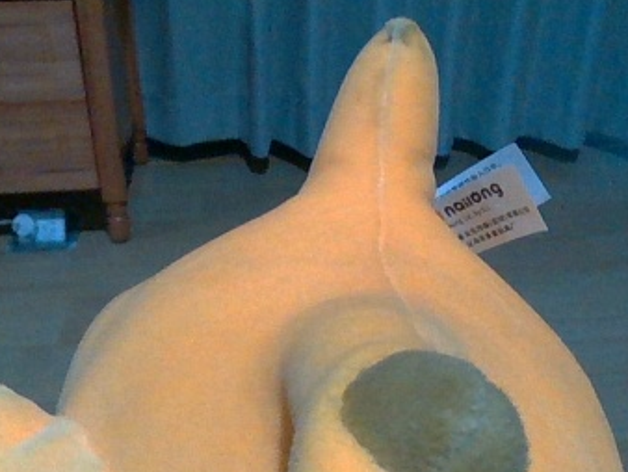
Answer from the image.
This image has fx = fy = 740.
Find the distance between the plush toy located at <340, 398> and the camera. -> ~78 mm
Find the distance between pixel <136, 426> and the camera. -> ~129 mm
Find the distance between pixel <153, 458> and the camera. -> ~123 mm
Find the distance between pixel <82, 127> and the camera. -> ~1183 mm
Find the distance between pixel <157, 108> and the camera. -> ~1475 mm
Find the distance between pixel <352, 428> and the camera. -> ~74 mm
